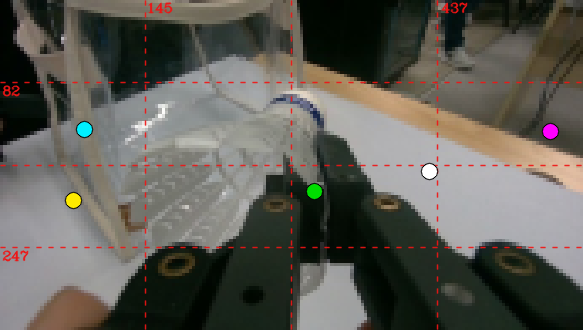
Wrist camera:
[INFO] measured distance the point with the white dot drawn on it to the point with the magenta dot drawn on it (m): 1.69
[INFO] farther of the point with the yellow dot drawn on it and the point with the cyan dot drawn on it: point with the yellow dot drawn on it
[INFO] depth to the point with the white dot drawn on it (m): 0.35
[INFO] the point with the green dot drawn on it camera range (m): 0.09
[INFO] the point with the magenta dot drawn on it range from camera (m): 1.54
